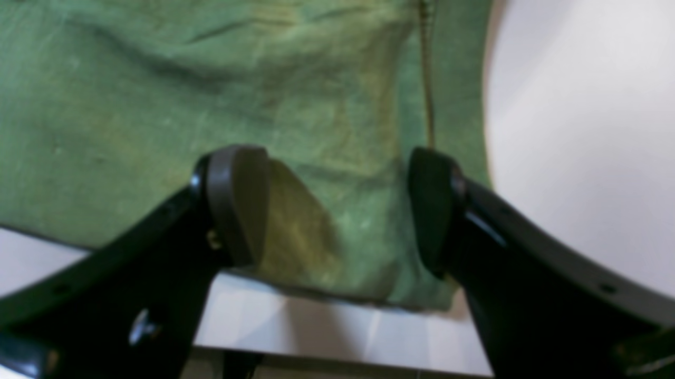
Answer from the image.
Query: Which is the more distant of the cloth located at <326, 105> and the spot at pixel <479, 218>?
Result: The cloth located at <326, 105>
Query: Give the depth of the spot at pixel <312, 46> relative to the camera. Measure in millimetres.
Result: 103 mm
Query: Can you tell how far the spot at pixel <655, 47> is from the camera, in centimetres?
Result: 11.3 cm
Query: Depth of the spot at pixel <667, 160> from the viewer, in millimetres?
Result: 115 mm
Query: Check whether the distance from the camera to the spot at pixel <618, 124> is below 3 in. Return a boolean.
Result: False
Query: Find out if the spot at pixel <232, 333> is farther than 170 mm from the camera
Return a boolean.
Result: False
